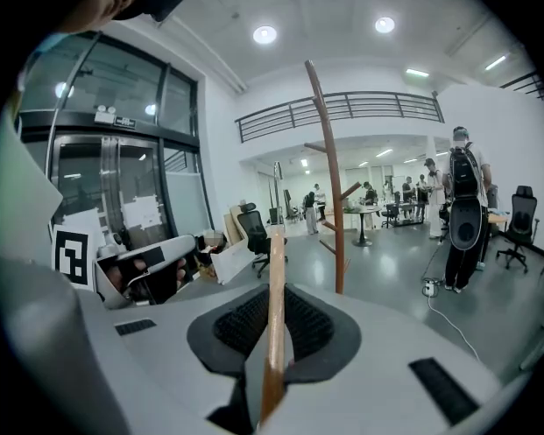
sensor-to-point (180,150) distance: 237 centimeters
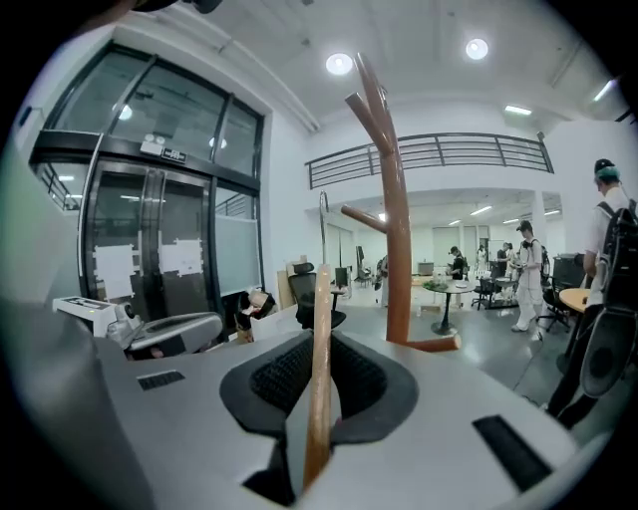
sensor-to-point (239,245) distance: 259 centimeters
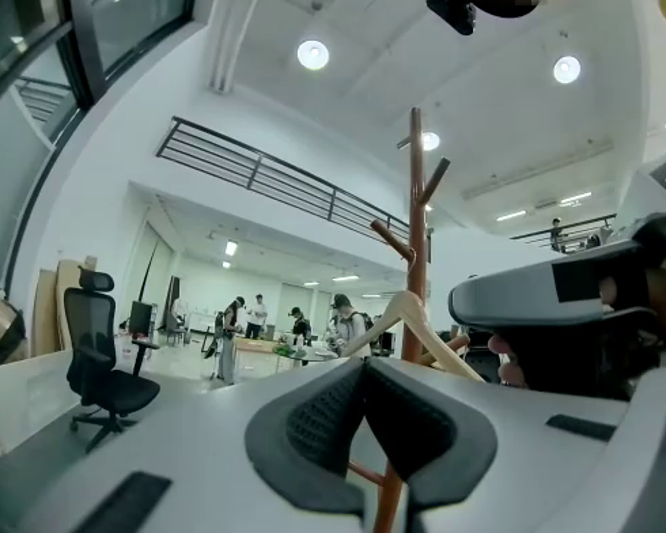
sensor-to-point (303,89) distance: 366 centimeters
